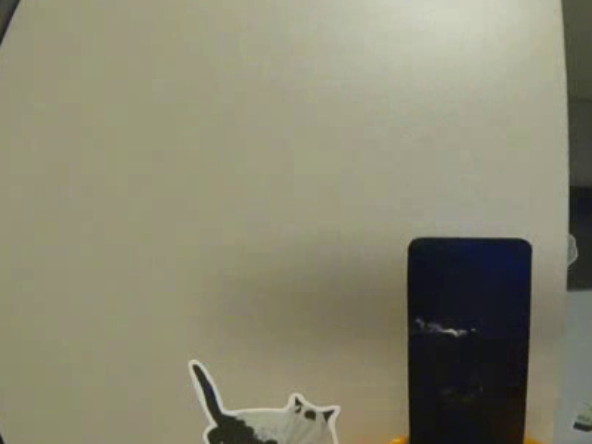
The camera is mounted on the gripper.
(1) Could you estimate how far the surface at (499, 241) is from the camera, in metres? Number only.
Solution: 0.093
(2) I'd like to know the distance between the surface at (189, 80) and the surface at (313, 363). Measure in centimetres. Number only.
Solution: 11.0
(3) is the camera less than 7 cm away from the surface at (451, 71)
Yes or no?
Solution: no
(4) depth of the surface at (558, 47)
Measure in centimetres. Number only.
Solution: 12.2
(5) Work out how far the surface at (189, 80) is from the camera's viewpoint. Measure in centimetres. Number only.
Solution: 15.1
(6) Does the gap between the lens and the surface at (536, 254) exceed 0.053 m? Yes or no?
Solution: yes
